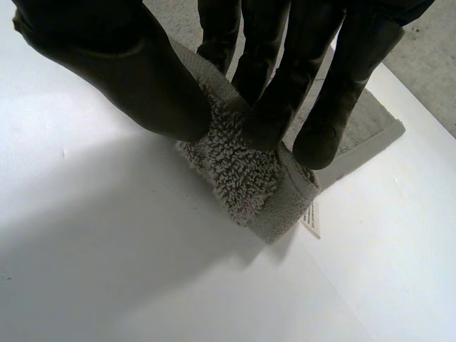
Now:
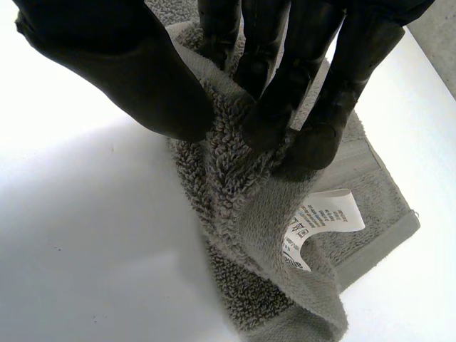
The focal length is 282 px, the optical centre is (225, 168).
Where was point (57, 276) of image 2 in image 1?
[10, 312]
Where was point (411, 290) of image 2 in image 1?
[405, 252]
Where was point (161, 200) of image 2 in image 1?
[130, 201]
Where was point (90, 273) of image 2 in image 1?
[55, 299]
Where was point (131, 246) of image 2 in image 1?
[103, 258]
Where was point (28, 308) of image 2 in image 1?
out of view
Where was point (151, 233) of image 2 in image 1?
[125, 239]
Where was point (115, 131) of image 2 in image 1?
[64, 134]
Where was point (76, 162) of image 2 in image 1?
[19, 173]
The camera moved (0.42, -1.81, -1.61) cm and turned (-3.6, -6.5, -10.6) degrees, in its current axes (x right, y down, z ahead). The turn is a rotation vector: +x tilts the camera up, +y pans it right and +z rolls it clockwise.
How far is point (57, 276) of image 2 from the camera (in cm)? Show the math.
Match in image 1: (10, 312)
Lens distortion: small
Corrected for the turn = (10, 312) rotated by (3.6, 6.5, 10.6) degrees = (43, 246)
Shift in y = 246 − 276 = -30 px
Pixels from centre = 246 − 168 = 78 px
Depth = (focal length × move down − pixels from centre × move ahead) / shift = (282 × (-1.81) − 78 × (-1.61)) / (-30) = (-510.42 − (-125.58)) / (-30) = -384.84 / (-30) = 12.8 cm
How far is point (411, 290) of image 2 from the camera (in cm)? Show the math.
Match in image 1: (405, 252)
Lens distortion: small
Corrected for the turn = (405, 252) rotated by (3.6, 6.5, 10.6) degrees = (430, 275)
Shift in x = 430 − 411 = 19 px
Pixels from centre = 430 − 225 = 205 px
Depth = (focal length × move right − pixels from centre × move ahead) / shift = (282 × 0.42 − 205 × (-1.61)) / 19 = (118.44 − (-330.05)) / 19 = 448.49 / 19 = 23.6 cm
